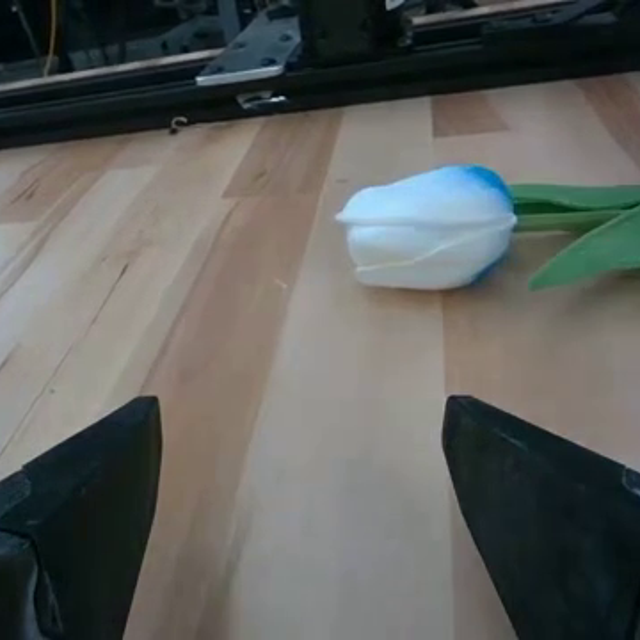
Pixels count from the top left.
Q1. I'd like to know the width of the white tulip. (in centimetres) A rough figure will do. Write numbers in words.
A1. Three centimetres.

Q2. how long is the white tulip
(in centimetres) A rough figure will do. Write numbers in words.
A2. Four centimetres.

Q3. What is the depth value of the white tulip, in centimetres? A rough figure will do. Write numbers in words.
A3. Fifteen centimetres.

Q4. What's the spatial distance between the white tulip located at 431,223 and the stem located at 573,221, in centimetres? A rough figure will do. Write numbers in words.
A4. Five centimetres.

